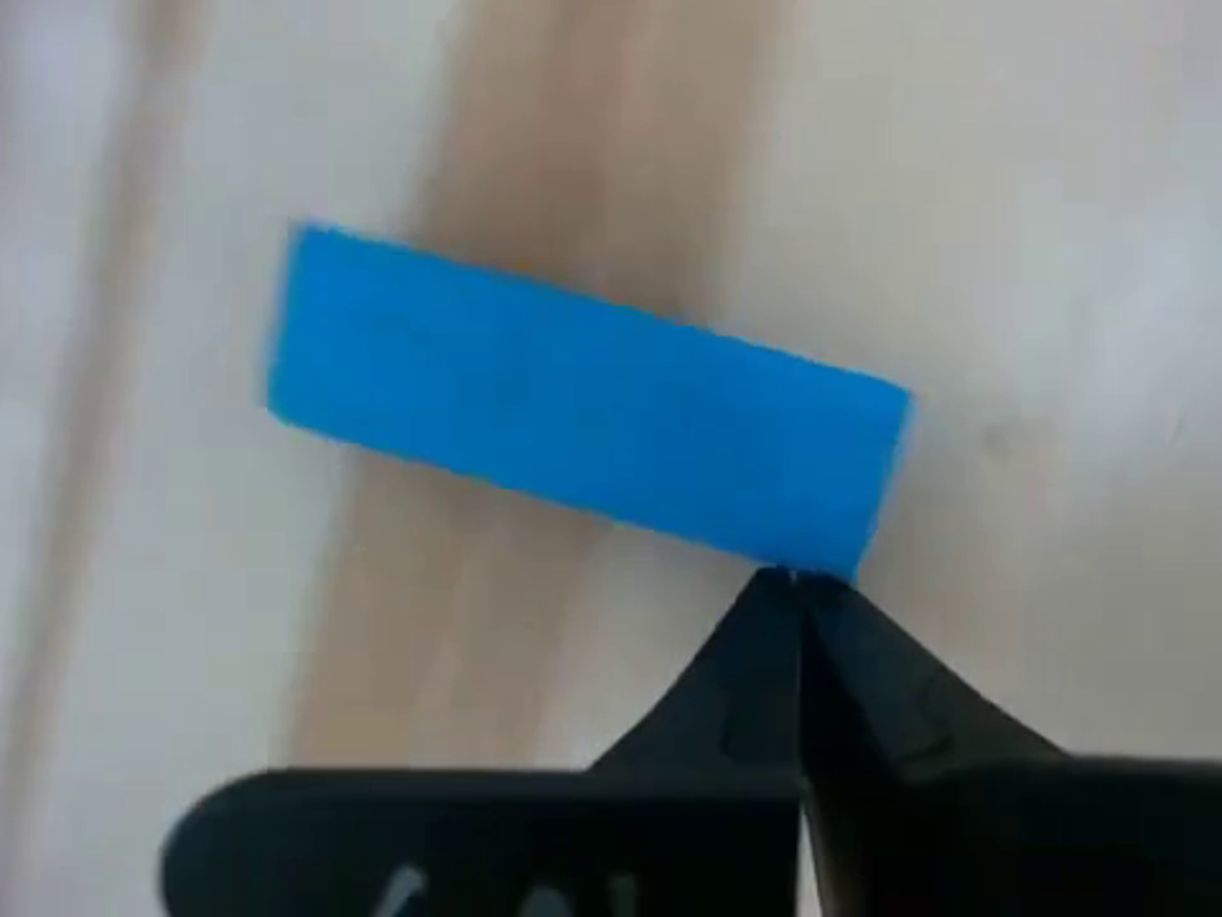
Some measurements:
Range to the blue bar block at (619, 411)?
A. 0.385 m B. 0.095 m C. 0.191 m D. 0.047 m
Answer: B
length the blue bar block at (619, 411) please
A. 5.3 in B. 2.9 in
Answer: B
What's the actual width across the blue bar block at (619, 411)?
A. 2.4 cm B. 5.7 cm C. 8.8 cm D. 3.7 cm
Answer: A
